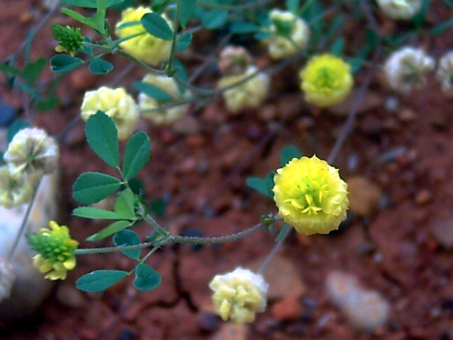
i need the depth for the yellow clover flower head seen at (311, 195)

Around 5.3 in

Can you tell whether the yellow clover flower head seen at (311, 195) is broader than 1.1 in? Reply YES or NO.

NO

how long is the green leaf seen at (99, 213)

Around 0.4 in

